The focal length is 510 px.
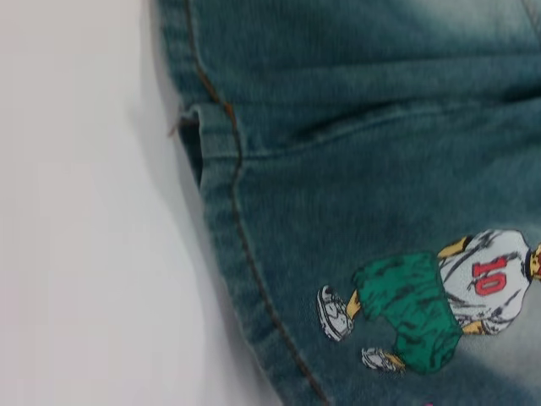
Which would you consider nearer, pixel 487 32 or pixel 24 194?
pixel 24 194

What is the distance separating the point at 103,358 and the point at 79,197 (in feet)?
0.19

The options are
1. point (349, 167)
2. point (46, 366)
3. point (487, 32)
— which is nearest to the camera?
point (46, 366)

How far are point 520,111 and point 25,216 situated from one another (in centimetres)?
24.2

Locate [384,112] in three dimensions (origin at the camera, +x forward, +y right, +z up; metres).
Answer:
(0.233, 0.054, 0.042)

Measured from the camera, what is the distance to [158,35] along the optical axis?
209 millimetres

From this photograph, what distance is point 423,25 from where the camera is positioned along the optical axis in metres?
0.27

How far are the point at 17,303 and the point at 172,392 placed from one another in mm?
63

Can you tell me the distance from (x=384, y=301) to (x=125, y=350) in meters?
0.11

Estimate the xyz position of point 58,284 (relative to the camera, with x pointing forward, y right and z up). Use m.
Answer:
(0.179, -0.071, -0.027)

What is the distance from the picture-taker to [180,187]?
205 millimetres

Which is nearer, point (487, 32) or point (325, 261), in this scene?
point (325, 261)

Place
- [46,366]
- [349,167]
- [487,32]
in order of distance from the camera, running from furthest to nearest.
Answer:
[487,32], [349,167], [46,366]

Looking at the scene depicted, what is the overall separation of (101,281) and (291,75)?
0.11 m

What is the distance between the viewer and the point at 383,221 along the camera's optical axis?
0.23 meters

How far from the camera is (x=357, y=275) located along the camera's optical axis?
8.78 inches

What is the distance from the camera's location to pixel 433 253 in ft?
0.80

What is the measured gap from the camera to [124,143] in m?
0.20

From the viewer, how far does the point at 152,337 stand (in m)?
0.19

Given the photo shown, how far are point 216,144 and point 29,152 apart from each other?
66 millimetres

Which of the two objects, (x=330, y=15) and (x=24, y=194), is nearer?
(x=24, y=194)

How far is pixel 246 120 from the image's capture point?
0.20 metres

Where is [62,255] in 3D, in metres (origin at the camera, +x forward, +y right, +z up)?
(0.181, -0.071, -0.018)
